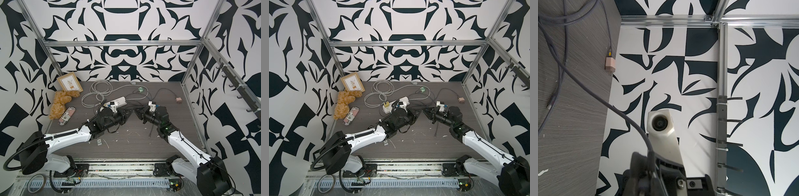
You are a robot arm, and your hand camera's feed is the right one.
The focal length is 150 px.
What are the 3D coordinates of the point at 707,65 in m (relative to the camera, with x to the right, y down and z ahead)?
(0.158, -0.130, 0.704)

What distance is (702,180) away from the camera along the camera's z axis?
16.9 centimetres

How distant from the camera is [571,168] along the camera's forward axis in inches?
14.80

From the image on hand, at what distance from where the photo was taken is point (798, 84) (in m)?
0.686

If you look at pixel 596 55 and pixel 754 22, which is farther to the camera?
pixel 754 22

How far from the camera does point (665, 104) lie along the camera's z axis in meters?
0.669

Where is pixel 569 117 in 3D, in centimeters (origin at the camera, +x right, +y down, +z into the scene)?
(-25.2, 4.5, 35.4)

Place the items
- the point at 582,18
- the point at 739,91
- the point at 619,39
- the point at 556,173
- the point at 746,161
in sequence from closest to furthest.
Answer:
the point at 556,173, the point at 582,18, the point at 746,161, the point at 739,91, the point at 619,39

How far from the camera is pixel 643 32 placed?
2.415ft

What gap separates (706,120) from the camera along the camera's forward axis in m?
0.659

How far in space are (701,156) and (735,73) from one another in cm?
34.3

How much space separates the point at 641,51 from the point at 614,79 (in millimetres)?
176

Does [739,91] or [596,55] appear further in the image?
[739,91]

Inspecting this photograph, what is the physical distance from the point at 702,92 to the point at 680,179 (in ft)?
1.822

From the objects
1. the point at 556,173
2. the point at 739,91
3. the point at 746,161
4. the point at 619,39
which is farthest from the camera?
the point at 619,39

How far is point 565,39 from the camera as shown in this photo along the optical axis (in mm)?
320

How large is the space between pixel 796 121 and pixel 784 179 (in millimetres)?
200

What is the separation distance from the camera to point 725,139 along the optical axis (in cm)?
61.2

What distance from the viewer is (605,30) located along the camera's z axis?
1.746ft

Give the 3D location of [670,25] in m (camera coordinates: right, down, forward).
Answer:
(0.002, -0.314, 0.739)

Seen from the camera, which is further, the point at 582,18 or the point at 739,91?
the point at 739,91

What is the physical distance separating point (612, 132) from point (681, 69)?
15.61 inches

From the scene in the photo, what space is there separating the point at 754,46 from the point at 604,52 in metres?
0.608
